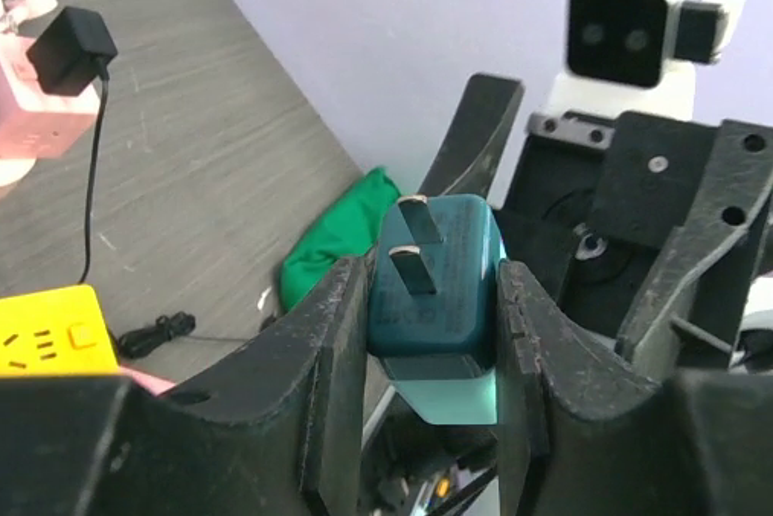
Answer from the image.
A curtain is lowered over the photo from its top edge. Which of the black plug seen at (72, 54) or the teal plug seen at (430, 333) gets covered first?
The black plug
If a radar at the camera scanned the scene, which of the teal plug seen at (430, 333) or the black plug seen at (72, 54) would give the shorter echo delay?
The teal plug
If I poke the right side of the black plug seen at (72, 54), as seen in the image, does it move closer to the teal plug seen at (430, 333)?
No
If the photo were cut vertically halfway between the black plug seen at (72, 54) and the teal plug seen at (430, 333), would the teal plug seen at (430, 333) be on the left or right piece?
Right
